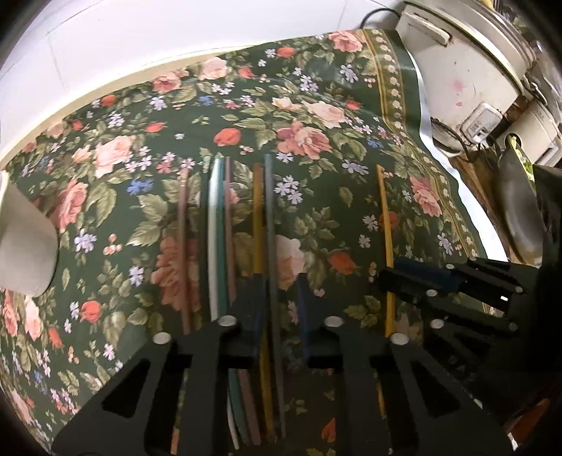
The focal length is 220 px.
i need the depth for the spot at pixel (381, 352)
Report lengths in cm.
6.1 cm from the camera.
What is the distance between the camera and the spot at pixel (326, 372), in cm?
Somewhere near 12.5 cm.
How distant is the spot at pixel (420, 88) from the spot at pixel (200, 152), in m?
approx 0.302 m
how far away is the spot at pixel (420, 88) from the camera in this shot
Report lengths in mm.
Depth: 210 mm.
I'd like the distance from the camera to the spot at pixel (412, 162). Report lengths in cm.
23.0 cm from the camera.
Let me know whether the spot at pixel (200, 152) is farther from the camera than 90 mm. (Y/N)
Y
